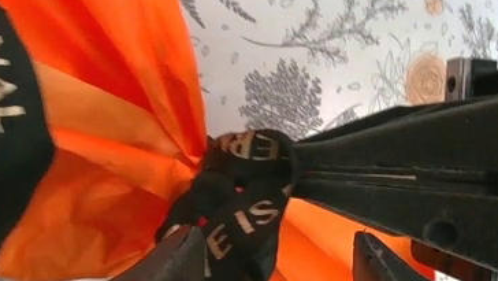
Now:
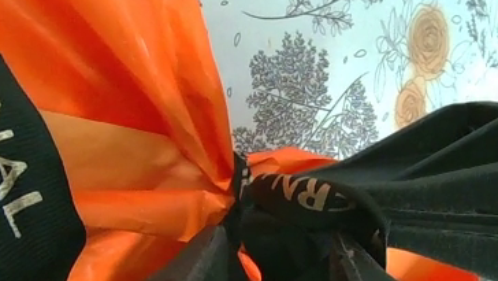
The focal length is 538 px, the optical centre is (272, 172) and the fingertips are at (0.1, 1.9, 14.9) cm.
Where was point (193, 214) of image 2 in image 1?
[163, 175]
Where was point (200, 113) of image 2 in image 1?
[177, 93]
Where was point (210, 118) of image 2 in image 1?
[186, 100]
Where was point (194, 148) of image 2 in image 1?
[168, 121]
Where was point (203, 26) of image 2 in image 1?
[184, 25]
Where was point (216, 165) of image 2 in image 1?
[190, 141]
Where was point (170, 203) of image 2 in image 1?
[140, 157]
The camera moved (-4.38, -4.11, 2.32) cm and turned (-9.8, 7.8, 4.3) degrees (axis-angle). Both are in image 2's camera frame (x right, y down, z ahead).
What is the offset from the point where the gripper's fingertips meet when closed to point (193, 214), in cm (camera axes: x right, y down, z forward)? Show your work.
Match in image 1: (163, 175)
Lens distortion: small
Corrected for the turn = (163, 175) rotated by (9.8, -7.8, -4.3) degrees = (79, 92)
Parallax in y = 92 - 214 = -122 px
Pixels from centre = 92 - 172 = -80 px
Depth = (focal length * move down - pixels from centre * move ahead) / parallax = (538 * (-4.11) - (-80) * 2.32) / (-122) = (-2211.18 - (-185.6)) / (-122) = -2025.58 / (-122) = 16.6 cm
Right of the camera = (x - centre x) * depth / focal length = (193 - 272) * 16.6 / 538 = -2.4 cm
Down from the camera = (y - centre y) * depth / focal length = (214 - 172) * 16.6 / 538 = 1.3 cm
Offset = (right, down, depth) - fingertips = (-2.4, 1.3, 16.6) - (0.1, 1.9, 14.9) = (-2.5, -0.6, 1.7) cm
Between the fingers? maybe
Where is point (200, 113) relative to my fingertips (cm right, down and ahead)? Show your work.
Match in image 1: (177, 93)
Lens distortion: small
Corrected for the turn = (177, 93) rotated by (9.8, -7.8, -4.3) degrees = (84, 2)
Parallax in x = 84 - 200 = -116 px
Pixels from centre = 84 - 272 = -188 px
Depth = (focal length * move right - pixels from centre * move ahead) / parallax = (538 * (-4.38) - (-188) * 2.32) / (-116) = (-2356.44 - (-436.16)) / (-116) = -1920.28 / (-116) = 16.6 cm
Right of the camera = (x - centre x) * depth / focal length = (200 - 272) * 16.6 / 538 = -2.2 cm
Down from the camera = (y - centre y) * depth / focal length = (113 - 172) * 16.6 / 538 = -1.8 cm
Offset = (right, down, depth) - fingertips = (-2.2, -1.8, 16.6) - (0.1, 1.9, 14.9) = (-2.3, -3.7, 1.7) cm
Between the fingers? no
